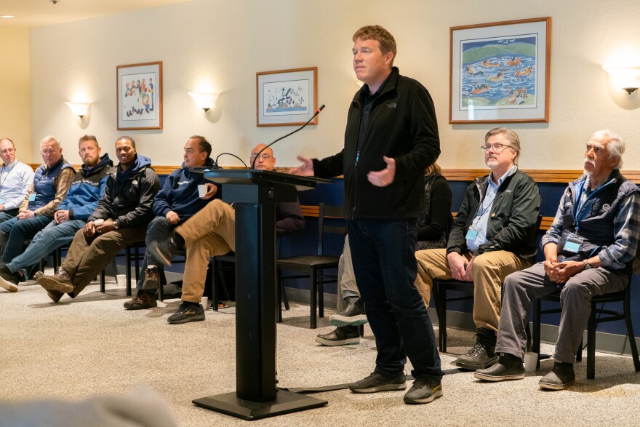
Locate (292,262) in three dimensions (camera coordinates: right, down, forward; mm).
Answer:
(-184, 325, 4969)

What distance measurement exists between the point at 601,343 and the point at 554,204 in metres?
0.85

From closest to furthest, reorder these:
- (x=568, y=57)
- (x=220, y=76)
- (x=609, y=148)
1. (x=609, y=148)
2. (x=568, y=57)
3. (x=220, y=76)

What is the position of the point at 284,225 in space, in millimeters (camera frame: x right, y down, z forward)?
(-258, 88, 5402)

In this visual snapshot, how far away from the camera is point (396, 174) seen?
2867 mm

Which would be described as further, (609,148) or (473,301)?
(473,301)

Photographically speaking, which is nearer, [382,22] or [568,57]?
[568,57]

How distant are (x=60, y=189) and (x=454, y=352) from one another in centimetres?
427

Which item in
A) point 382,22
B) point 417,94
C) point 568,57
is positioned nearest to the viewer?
point 417,94

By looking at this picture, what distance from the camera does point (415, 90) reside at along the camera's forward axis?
3.07m

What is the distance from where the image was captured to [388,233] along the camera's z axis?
10.0 ft

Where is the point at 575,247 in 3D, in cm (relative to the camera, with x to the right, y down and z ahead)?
(130, 17, 384)

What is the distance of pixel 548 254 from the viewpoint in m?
3.91

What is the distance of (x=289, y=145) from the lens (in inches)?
235

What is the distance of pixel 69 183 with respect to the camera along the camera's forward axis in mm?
6984

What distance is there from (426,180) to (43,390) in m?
2.49

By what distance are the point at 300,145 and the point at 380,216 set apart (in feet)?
9.52

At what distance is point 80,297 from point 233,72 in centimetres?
224

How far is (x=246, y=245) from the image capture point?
119 inches

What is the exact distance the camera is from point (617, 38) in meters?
4.29

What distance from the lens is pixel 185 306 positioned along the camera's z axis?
201 inches

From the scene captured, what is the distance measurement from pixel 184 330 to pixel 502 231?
6.86 feet

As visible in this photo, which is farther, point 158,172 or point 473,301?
point 158,172
